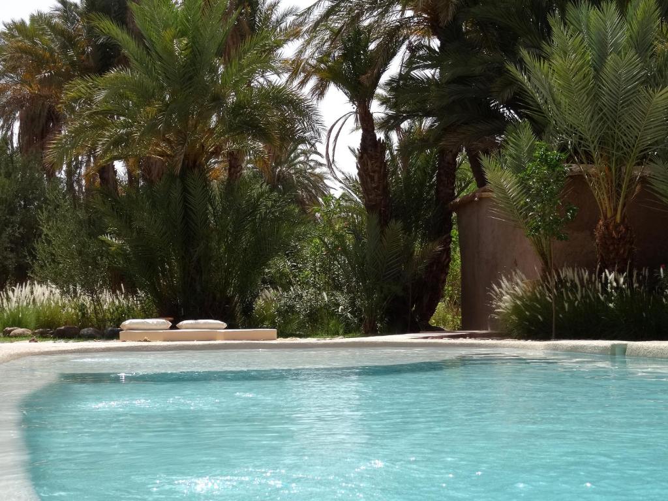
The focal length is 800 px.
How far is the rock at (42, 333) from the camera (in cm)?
1498.4
